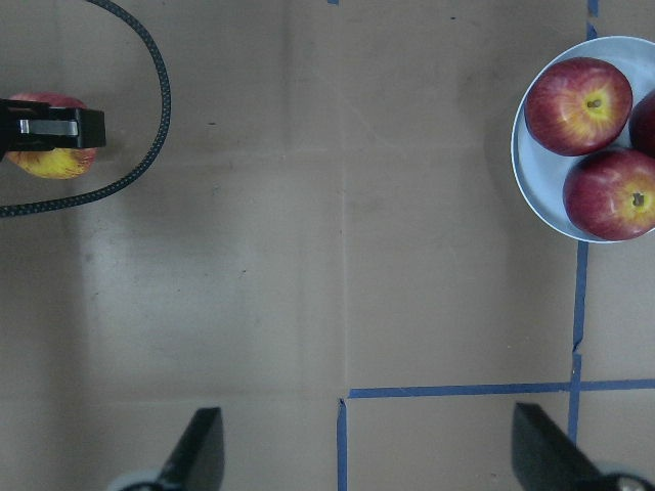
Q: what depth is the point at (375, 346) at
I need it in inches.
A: That's 18.6 inches.
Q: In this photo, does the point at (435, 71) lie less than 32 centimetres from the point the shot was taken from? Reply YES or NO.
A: NO
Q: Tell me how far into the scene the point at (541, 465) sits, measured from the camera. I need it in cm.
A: Roughly 12.5 centimetres from the viewpoint.
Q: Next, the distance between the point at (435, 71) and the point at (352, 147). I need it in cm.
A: That's roughly 10.2 centimetres.
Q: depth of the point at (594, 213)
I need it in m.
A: Around 0.401 metres.
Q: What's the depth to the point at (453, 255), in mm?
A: The depth is 459 millimetres.
